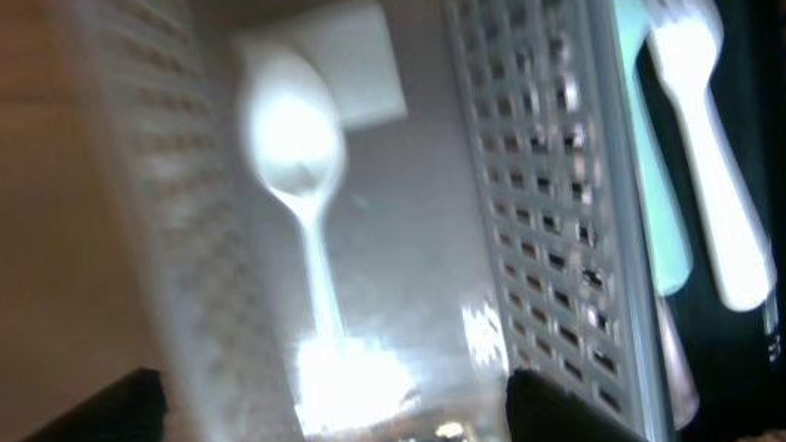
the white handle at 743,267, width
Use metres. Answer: I'd put it at 0.021 metres.
